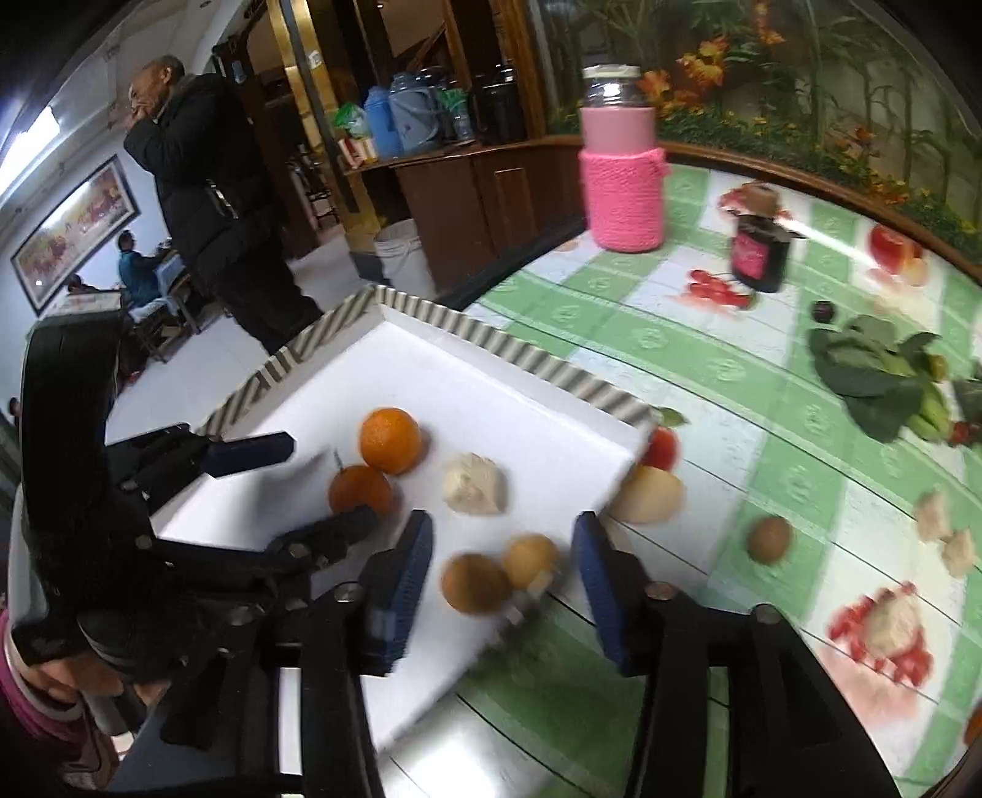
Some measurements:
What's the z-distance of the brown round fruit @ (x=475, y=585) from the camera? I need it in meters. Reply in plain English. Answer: The distance between the lens and the brown round fruit @ (x=475, y=585) is 0.136 meters.
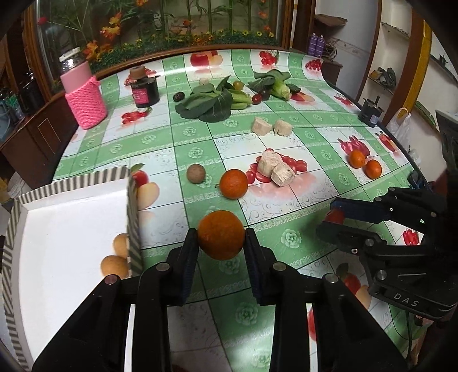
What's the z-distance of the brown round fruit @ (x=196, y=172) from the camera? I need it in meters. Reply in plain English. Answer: The distance between the lens and the brown round fruit @ (x=196, y=172) is 0.193 meters.
